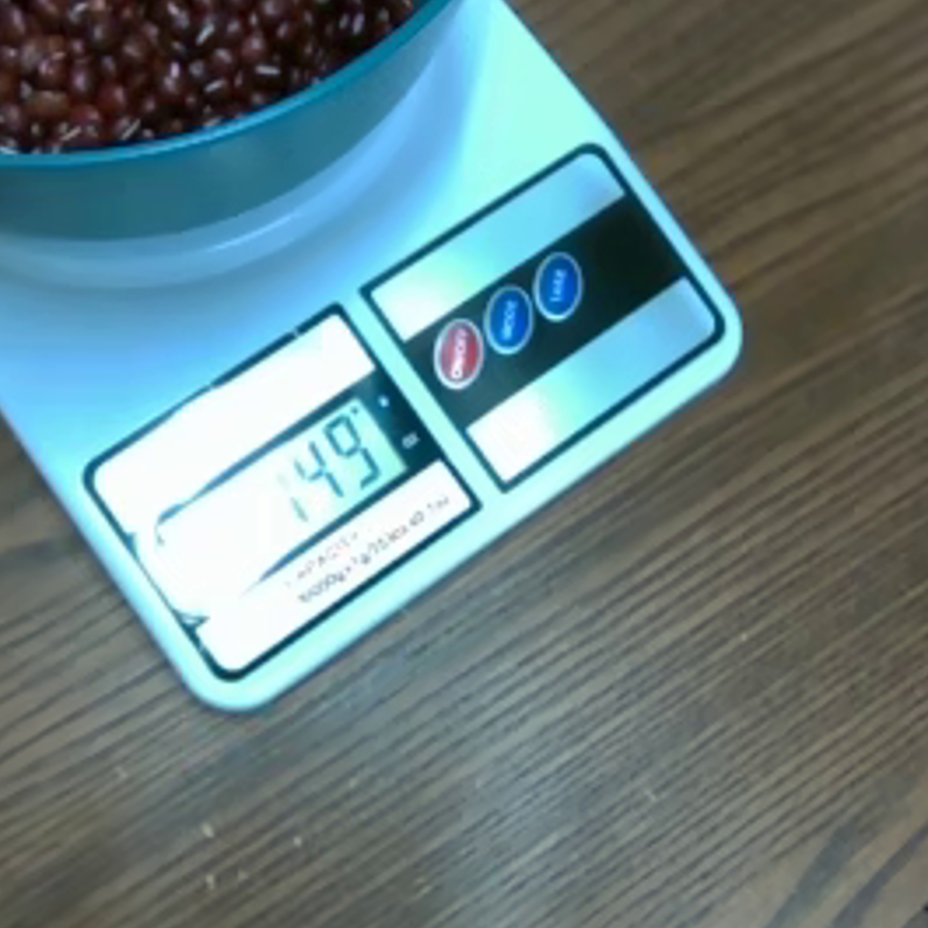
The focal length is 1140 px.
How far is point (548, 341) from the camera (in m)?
0.258
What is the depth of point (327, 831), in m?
0.247
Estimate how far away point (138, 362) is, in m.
0.245
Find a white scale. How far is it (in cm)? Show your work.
Position in the image: (309, 386)
Edges: (33, 456), (571, 88)
Apparent size = √((571 − 33)² + (456 − 88)²) = 652 px
Real size ≈ 14.9 cm
Depth = focal length × real size / apparent size = 1140 × 14.9 / 652 = 26.1 cm
